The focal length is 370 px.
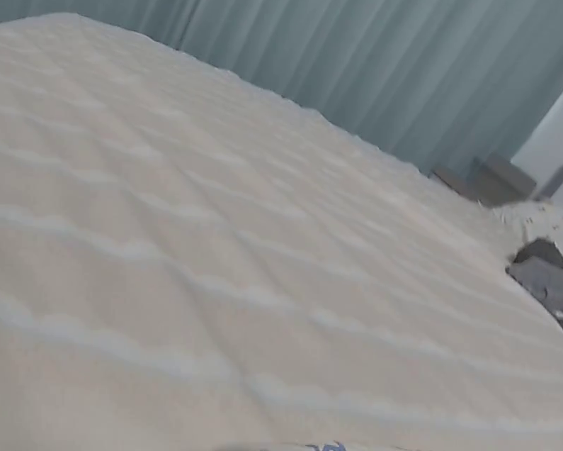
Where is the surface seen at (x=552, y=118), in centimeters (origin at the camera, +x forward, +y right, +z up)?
(163.8, 139.4, 60.9)

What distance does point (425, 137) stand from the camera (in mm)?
1657

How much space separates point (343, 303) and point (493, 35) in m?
1.686

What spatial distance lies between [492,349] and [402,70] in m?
1.334

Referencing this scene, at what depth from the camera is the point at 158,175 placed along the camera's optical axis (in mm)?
330

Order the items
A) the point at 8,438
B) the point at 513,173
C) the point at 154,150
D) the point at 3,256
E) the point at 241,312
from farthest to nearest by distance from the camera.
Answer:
1. the point at 513,173
2. the point at 154,150
3. the point at 241,312
4. the point at 3,256
5. the point at 8,438

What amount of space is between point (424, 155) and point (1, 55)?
5.523 ft

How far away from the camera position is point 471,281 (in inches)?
21.47

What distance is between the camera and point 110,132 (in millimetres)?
359

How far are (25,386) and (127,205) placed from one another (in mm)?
165

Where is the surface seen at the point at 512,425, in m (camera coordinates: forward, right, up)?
(0.266, 0.213, -0.174)

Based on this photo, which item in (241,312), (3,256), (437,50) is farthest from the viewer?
(437,50)

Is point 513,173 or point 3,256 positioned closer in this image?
point 3,256

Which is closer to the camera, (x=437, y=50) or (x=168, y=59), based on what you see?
(x=168, y=59)

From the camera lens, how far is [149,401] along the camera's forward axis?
149mm

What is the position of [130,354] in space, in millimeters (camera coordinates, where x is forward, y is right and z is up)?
(164, -75, -61)

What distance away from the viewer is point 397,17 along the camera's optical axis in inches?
51.90

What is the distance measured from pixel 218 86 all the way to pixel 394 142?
3.393 ft

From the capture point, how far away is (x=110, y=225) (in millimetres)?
239

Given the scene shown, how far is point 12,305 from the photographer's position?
15.2 centimetres

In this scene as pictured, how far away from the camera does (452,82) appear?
4.986 feet

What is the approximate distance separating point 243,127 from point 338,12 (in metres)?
0.934

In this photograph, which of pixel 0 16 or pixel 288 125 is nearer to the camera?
pixel 288 125
